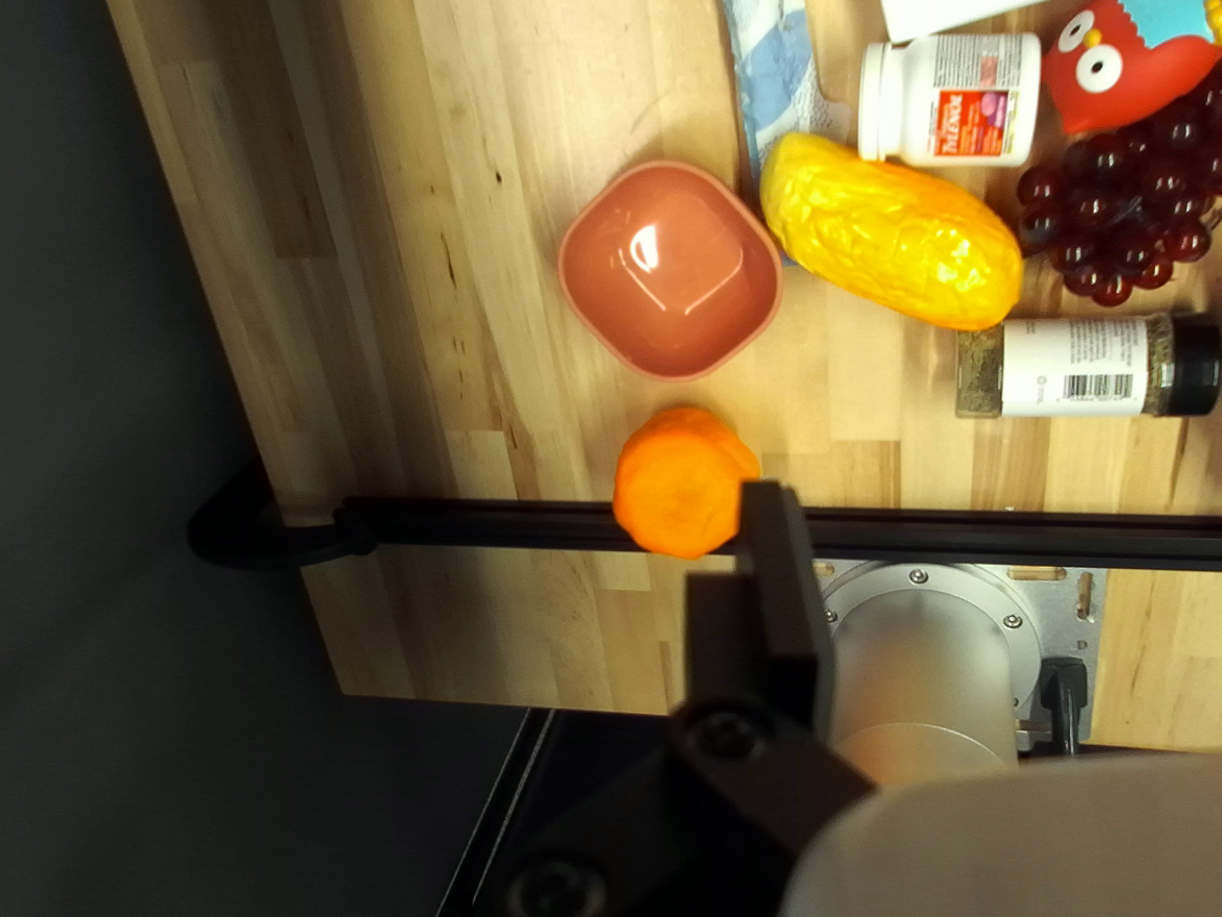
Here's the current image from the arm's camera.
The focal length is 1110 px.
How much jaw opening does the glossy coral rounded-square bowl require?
~95 mm
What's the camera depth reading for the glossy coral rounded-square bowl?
~513 mm
